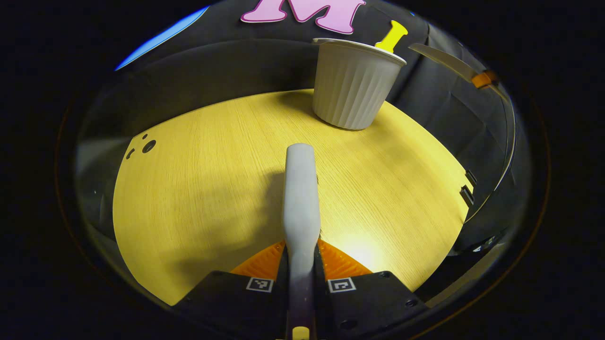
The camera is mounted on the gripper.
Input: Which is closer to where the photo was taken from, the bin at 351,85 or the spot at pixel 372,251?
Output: the spot at pixel 372,251
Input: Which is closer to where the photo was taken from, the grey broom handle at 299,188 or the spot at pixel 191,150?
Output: the grey broom handle at 299,188
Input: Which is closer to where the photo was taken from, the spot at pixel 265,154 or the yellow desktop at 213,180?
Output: the yellow desktop at 213,180
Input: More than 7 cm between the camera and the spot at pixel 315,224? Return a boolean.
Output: true
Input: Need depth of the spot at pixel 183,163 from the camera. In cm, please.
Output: 21.8 cm
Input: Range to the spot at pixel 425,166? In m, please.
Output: 0.296 m
